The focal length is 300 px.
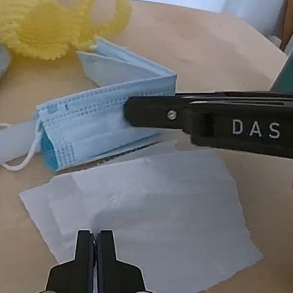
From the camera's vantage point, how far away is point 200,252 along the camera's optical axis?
0.16 m

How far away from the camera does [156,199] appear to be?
162 millimetres

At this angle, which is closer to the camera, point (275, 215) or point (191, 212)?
point (191, 212)

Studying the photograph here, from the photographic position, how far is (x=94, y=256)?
103 mm

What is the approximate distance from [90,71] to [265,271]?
19.6 cm

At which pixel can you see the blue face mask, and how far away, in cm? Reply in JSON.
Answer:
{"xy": [86, 129], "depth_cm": 16.8}

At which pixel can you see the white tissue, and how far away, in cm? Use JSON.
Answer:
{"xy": [150, 212], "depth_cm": 15.8}

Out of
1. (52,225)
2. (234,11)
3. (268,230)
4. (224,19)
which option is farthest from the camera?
(234,11)

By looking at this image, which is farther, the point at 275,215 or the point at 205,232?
the point at 275,215

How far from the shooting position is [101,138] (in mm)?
173

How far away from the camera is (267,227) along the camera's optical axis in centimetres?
19.4

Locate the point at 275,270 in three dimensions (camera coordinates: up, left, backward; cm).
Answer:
(-7.7, -8.7, -17.0)

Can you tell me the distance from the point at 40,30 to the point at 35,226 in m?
0.15

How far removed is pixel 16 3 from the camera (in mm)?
215

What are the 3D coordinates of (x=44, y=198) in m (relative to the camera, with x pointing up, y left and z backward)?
(-0.028, 0.054, -0.152)

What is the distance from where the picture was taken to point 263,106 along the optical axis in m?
0.11

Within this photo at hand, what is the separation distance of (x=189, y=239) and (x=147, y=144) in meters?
0.07

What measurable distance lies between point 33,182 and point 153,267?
80 mm

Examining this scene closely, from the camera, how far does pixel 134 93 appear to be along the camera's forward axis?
0.18 meters
